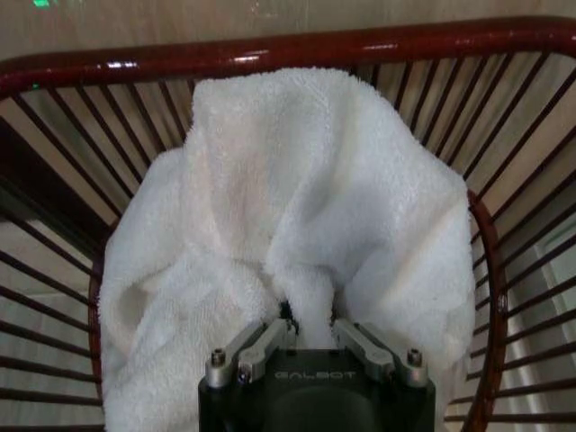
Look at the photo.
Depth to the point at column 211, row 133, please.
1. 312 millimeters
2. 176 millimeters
2

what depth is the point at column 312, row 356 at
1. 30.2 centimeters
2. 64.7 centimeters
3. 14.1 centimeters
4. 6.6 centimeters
3

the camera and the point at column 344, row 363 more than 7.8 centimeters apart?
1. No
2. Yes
2

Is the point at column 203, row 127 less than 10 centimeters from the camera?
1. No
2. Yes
1

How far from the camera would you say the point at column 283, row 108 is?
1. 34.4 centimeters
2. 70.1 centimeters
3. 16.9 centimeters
3

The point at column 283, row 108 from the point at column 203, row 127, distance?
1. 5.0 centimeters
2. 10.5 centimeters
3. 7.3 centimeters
1

